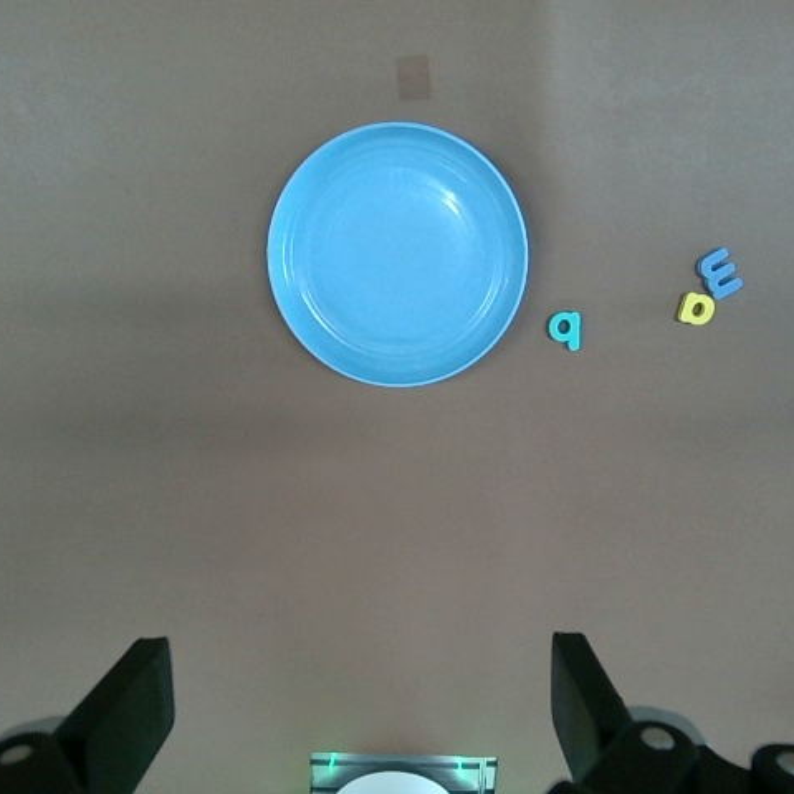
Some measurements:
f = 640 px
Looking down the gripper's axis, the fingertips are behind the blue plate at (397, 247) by 14in.
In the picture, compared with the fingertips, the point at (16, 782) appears lower.
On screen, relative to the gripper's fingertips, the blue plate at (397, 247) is higher.
